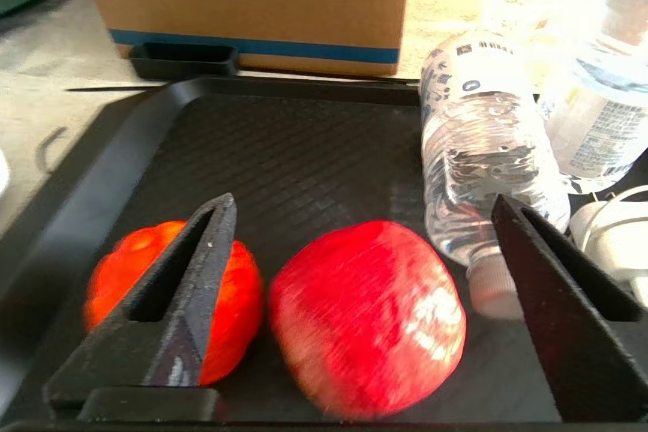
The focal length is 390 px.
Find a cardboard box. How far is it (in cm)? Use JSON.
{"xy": [330, 36], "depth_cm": 35.1}
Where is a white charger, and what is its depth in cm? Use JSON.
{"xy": [632, 249], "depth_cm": 19.9}
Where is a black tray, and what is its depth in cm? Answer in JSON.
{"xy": [301, 144], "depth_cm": 29.8}
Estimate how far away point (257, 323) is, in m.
0.186
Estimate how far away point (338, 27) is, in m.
0.343
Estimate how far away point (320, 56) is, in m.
0.368
